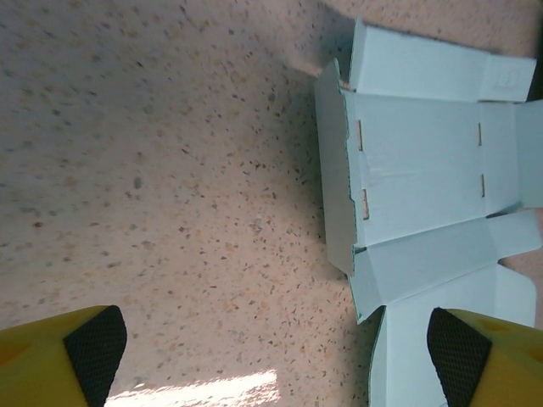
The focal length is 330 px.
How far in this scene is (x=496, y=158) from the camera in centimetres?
30.3

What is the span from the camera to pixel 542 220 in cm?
34.7

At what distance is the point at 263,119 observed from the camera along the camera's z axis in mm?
180

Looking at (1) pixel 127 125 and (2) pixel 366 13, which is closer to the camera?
(1) pixel 127 125

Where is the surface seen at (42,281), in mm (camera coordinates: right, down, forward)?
(-91, 31, 130)

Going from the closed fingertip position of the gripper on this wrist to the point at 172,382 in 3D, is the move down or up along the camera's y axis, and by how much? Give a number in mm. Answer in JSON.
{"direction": "down", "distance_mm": 51}

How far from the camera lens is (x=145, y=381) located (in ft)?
0.49

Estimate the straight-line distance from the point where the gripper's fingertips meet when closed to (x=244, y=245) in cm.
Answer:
8.4

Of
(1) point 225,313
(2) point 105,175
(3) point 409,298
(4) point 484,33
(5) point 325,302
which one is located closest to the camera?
(2) point 105,175

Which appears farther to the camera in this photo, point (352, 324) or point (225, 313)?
point (352, 324)

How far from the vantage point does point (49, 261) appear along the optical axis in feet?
0.43

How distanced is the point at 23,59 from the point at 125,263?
0.09m

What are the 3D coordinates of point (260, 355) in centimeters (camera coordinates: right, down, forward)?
(-0.6, 8.3, 17.9)

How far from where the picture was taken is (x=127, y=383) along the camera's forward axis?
146 mm

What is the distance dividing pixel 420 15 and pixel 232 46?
6.49 inches

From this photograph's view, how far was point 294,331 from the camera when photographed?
0.19m

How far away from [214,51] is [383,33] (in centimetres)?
11.6

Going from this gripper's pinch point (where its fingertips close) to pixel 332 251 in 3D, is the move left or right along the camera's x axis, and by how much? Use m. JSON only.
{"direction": "right", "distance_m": 0.033}

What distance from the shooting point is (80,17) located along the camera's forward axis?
0.14m

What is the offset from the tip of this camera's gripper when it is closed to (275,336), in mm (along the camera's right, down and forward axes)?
(1, 40, 91)

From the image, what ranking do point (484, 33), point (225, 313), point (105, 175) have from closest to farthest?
1. point (105, 175)
2. point (225, 313)
3. point (484, 33)

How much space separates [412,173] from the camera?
24.2 centimetres

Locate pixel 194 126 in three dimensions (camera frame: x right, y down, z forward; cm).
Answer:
(-3.7, -3.7, 16.1)

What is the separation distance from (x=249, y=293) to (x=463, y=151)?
0.22 m

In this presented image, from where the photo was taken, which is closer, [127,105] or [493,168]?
[127,105]

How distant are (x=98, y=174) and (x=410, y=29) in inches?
9.23

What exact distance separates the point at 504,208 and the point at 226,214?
0.28 meters
